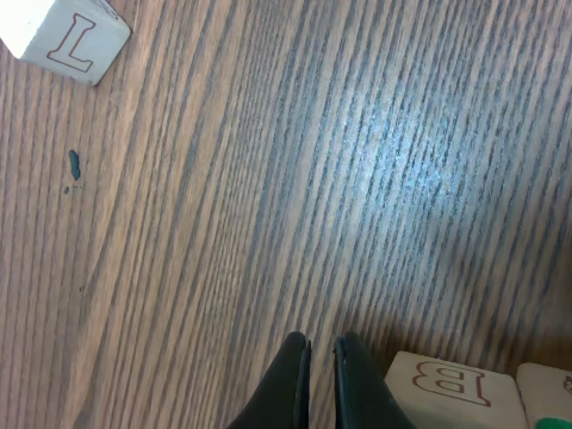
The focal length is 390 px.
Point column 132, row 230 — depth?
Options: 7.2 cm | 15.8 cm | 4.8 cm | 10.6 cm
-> 15.8 cm
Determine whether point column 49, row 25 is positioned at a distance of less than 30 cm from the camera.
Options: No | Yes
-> Yes
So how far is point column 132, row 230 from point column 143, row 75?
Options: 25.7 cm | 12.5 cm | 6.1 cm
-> 6.1 cm
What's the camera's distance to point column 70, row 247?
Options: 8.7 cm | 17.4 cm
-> 17.4 cm
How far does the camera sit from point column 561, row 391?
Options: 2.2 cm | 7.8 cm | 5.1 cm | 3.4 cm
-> 7.8 cm
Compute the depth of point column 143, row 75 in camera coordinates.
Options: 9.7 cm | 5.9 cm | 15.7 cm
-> 15.7 cm
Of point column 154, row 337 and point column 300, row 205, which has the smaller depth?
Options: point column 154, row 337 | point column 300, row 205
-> point column 300, row 205
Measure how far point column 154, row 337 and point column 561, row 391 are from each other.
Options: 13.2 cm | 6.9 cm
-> 13.2 cm
